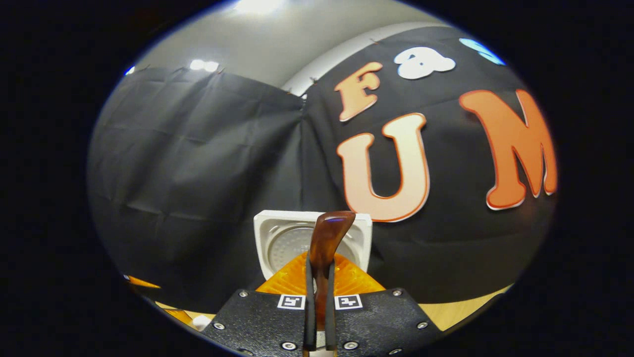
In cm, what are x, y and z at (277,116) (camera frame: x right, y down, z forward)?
(-25.8, -47.5, 90.0)

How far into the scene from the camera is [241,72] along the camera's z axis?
1.689 m

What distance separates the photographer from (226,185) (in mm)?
660

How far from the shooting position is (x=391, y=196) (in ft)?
1.242

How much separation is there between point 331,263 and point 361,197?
36.5cm

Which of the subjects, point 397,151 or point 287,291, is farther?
point 397,151

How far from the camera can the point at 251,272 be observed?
561 mm

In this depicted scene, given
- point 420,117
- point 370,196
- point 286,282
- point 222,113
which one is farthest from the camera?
point 222,113

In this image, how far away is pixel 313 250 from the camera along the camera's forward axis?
4.17 inches

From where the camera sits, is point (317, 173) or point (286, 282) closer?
point (286, 282)

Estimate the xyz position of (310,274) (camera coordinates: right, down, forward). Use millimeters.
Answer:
(-6, 74, 96)

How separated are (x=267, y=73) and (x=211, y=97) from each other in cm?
210.1

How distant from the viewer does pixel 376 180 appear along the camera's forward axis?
0.416 metres

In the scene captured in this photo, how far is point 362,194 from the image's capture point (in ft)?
1.474

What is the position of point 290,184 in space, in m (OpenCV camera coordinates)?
(-0.151, 0.012, 0.848)

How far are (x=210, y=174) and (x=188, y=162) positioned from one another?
0.426 feet

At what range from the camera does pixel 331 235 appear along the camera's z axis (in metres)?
0.100

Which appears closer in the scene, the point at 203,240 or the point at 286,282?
the point at 286,282

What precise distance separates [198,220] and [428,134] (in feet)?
2.853

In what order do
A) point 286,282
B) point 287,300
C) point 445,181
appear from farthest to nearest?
point 445,181
point 286,282
point 287,300

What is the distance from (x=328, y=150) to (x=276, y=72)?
100.64 inches

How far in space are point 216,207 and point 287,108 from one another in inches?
32.10

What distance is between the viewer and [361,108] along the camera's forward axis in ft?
1.582
